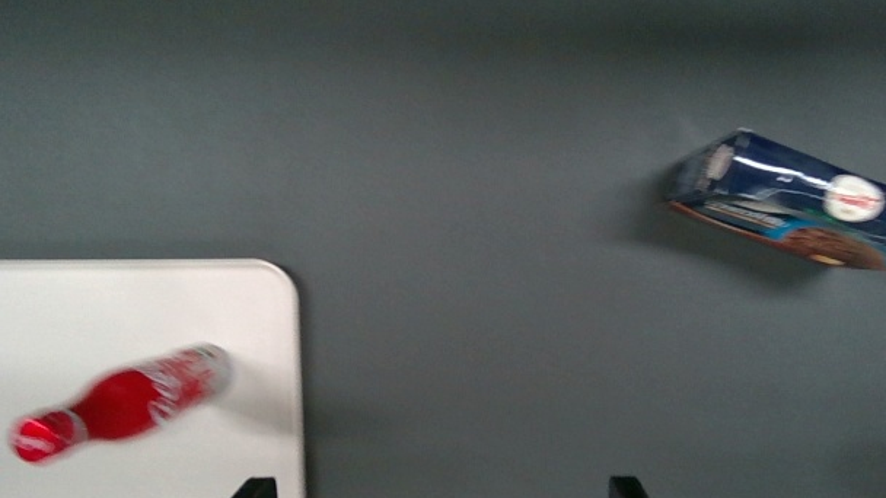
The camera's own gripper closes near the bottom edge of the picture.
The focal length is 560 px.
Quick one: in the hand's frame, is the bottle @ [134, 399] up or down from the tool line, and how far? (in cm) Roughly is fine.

down: 5

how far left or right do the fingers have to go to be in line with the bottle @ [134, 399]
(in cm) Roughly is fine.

left: 22

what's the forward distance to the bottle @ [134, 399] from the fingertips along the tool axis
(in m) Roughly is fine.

0.22

